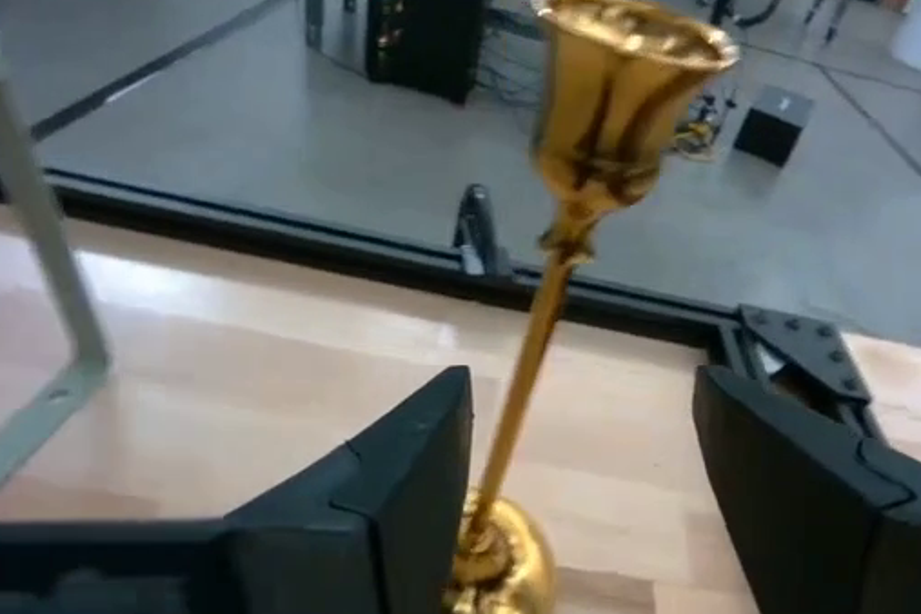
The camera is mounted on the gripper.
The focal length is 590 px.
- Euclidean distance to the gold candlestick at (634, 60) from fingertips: 5.8 cm.
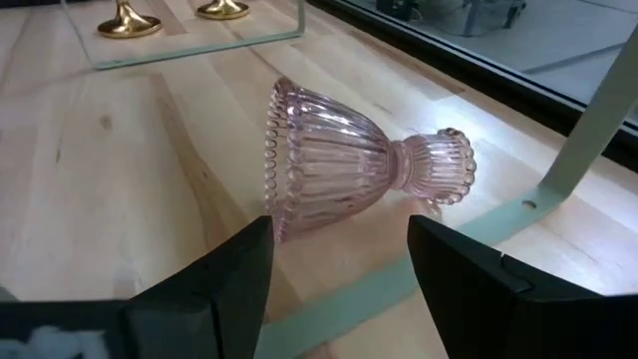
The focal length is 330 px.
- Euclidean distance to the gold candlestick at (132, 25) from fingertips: 38.1 cm.
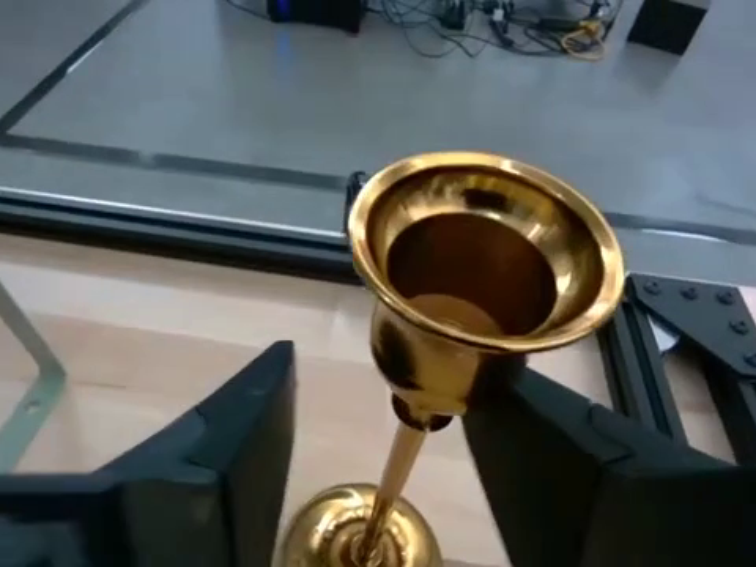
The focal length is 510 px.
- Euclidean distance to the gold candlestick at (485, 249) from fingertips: 4.2 cm.
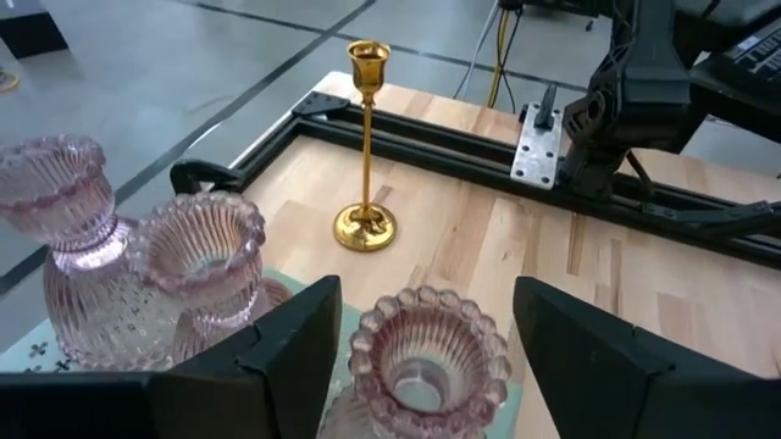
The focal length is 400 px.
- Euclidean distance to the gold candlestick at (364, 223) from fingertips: 31.0 cm.
